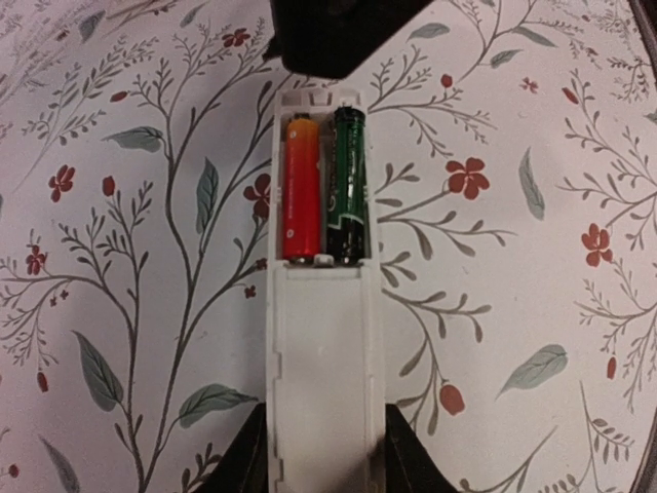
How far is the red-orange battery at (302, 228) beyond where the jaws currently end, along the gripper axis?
It's 0.02 metres.
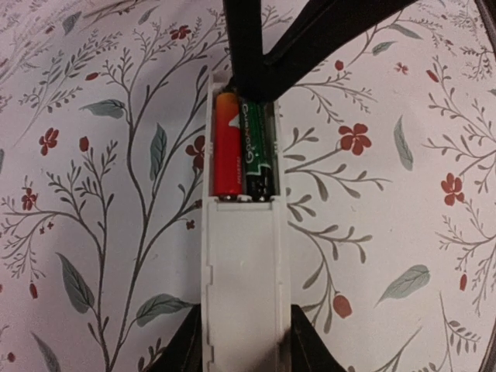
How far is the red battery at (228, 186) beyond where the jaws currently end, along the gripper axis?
It's 0.02 metres.
